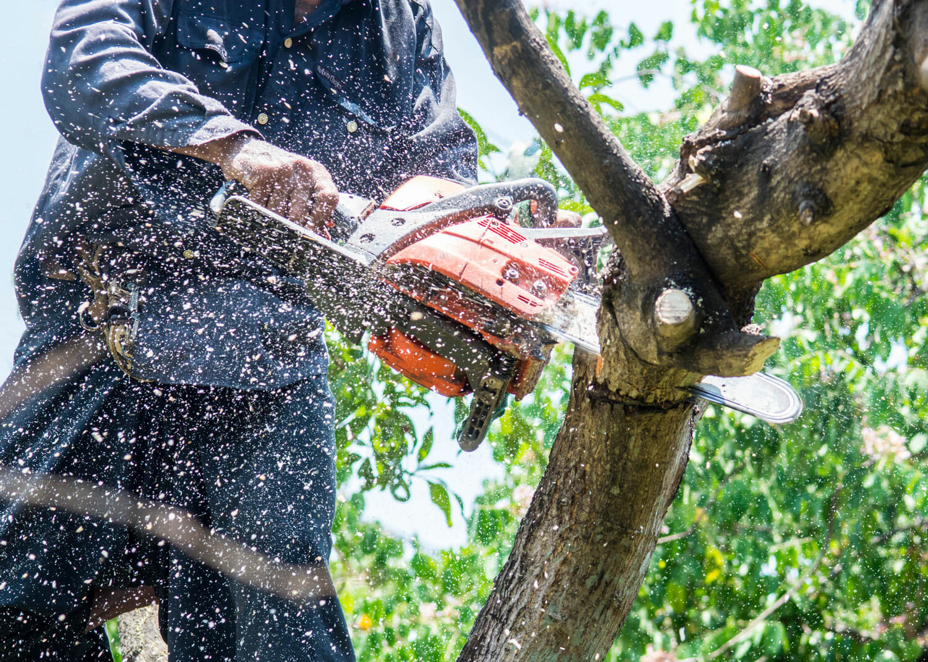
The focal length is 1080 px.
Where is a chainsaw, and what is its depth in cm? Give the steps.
Location: (460, 287)
Edges: (210, 204), (799, 398)
Apparent size = sqrt((799 - 210)^2 + (398 - 204)^2) = 620 px
Physical size ≈ 83.1 cm
Distance from the camera = focal length * physical size / apparent size = 1080 * 83.1 / 620 = 144.8 cm
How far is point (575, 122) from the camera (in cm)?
105.3
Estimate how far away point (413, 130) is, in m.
1.699
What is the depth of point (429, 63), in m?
1.792
